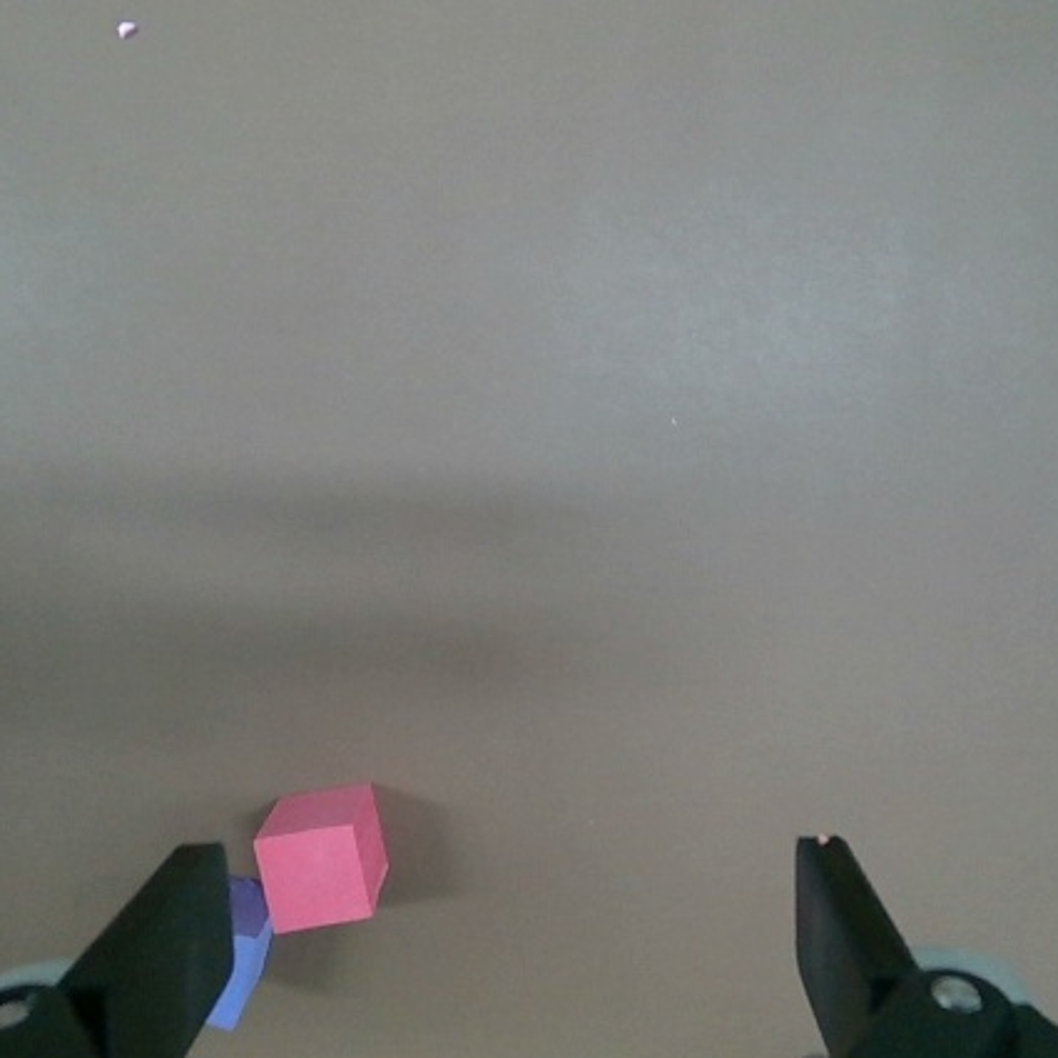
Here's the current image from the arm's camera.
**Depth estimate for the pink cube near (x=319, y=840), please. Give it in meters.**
0.551 meters

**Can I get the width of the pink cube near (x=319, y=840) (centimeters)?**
7.1 centimeters

